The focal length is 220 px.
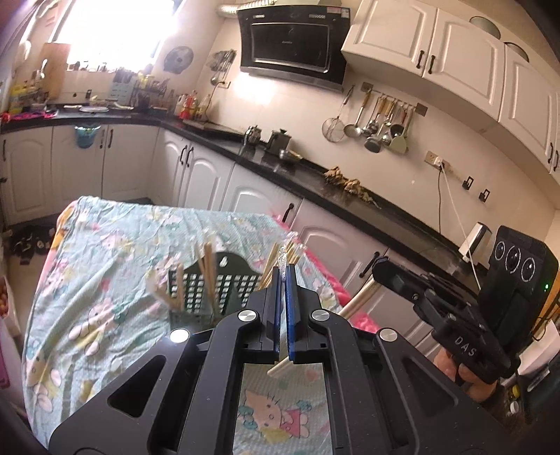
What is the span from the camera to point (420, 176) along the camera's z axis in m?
1.056

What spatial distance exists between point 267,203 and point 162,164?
0.935 meters

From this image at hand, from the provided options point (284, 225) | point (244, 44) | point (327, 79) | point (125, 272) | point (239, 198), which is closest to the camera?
point (125, 272)

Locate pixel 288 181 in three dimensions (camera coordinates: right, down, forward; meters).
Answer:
(0.037, -0.167, 0.860)

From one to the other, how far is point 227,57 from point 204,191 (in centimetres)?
142.0

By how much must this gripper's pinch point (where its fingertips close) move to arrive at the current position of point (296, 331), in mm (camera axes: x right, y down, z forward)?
(7, 6, -57)

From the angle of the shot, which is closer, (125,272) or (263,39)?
(125,272)

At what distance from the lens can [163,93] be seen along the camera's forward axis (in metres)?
1.501

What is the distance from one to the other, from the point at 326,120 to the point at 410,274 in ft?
4.371

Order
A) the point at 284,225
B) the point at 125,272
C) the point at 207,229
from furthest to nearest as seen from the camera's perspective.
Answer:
the point at 284,225 > the point at 207,229 > the point at 125,272

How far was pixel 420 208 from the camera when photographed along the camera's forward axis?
3.577 ft

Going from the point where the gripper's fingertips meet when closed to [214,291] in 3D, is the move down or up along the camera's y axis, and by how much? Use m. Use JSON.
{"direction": "down", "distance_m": 0.068}

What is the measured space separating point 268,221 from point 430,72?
106.6 cm

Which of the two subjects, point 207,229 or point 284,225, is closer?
point 207,229

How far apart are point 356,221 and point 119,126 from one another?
148.6 centimetres

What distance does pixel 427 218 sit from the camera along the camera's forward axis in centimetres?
107.8

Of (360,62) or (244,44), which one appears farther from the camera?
(244,44)

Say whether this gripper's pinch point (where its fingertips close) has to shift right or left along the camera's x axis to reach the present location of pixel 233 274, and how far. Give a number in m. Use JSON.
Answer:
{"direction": "left", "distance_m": 0.077}

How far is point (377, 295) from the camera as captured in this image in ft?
2.545

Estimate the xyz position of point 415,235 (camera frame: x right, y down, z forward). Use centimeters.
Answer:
(65.2, 6.0, 88.9)

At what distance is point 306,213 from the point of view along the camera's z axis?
865mm

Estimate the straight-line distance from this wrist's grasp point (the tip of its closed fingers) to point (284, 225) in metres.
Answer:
0.745

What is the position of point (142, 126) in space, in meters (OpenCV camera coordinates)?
(-0.950, -0.670, 1.171)

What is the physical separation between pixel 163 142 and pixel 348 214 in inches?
51.82

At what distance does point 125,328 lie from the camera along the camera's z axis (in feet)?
0.871

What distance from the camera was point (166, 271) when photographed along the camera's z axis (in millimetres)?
428

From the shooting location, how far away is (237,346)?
63 millimetres
